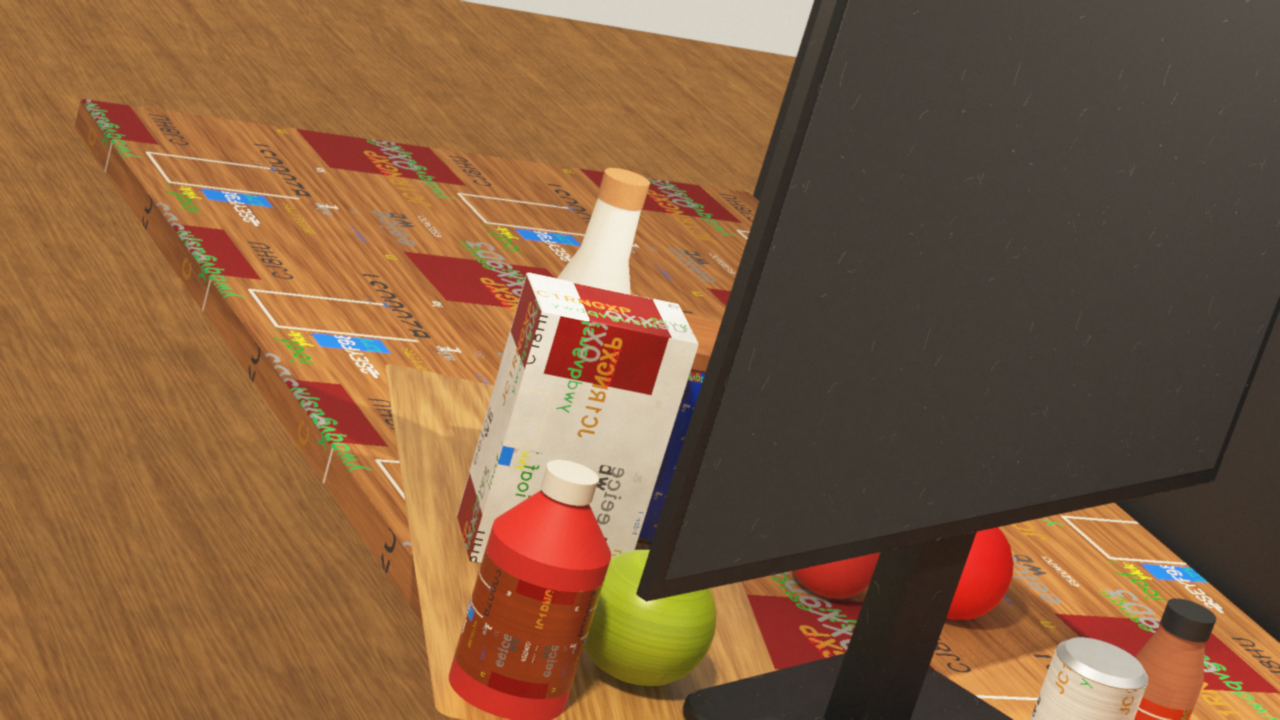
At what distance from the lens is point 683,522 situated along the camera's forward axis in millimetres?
1454

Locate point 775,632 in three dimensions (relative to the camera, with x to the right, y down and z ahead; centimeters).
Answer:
(8.6, 17.3, 184.2)

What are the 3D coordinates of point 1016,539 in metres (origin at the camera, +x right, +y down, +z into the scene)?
(0.275, 0.131, 2.118)

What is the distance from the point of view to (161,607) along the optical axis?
3.401 meters

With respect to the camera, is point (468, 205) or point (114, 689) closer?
point (468, 205)

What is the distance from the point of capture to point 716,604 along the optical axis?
1.856 m

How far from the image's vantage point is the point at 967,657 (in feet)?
6.206

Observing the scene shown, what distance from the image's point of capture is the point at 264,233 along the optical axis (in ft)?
7.458

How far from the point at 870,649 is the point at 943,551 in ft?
0.235

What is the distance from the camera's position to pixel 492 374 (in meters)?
2.127

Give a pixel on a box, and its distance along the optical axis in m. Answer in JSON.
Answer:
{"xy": [580, 404], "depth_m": 1.781}

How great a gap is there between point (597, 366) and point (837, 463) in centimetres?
27.4

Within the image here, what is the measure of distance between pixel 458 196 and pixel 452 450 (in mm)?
574

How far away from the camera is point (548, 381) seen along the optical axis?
1771mm

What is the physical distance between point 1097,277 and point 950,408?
0.130 meters

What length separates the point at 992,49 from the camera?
147.3 cm

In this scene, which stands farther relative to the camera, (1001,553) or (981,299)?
(1001,553)

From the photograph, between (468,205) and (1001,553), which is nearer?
(1001,553)
